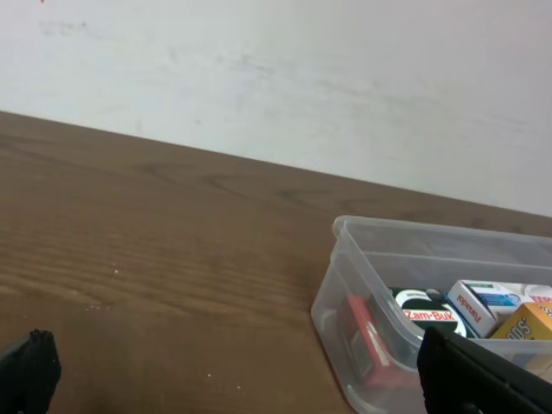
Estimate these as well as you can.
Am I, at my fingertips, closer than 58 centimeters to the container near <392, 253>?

yes

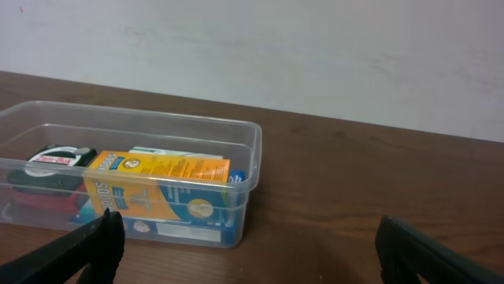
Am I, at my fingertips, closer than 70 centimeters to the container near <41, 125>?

yes

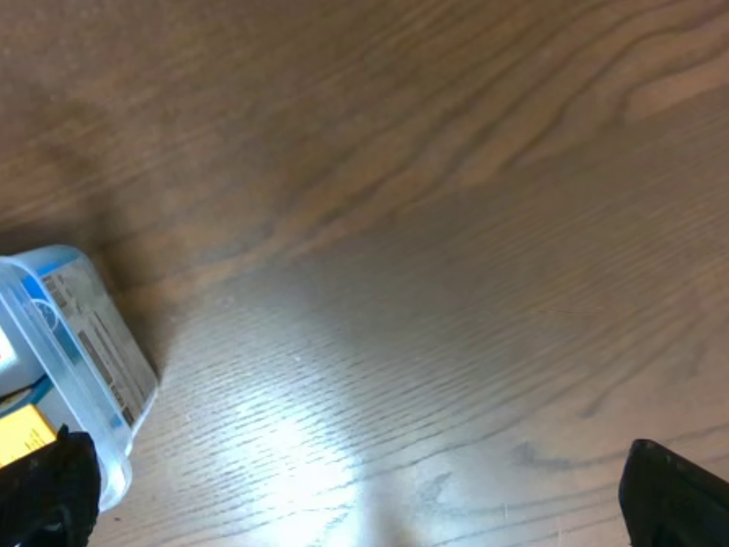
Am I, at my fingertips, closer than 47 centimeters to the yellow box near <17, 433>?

yes

